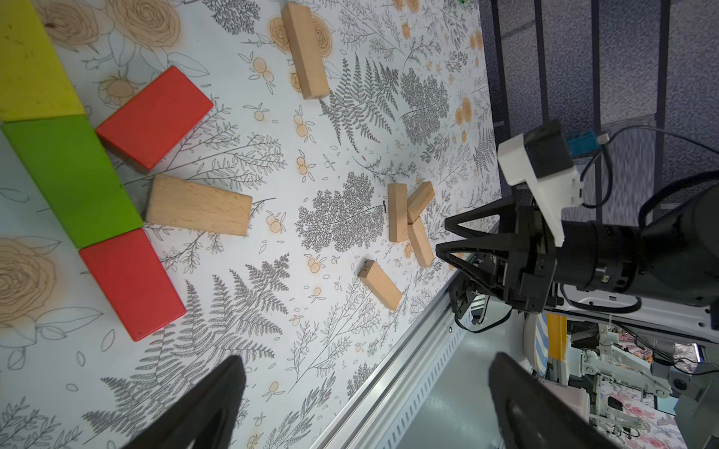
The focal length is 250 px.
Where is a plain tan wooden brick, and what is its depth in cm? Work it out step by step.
Location: (185, 204)
Opposite edges: (194, 229), (204, 185)
Size in the image = sqrt((204 - 194)**2 + (229 - 185)**2) = 45 px
Real size ~ 2.8 cm
Distance from the camera = focal length * real size / size in the image = 250 * 2.8 / 45 = 15.6 cm
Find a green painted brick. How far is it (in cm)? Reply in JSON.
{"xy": [96, 212], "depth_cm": 13.5}
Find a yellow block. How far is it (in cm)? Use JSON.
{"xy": [558, 350], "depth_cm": 88.4}
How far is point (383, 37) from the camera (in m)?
0.336
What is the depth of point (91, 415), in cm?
15.5
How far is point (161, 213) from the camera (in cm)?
15.5
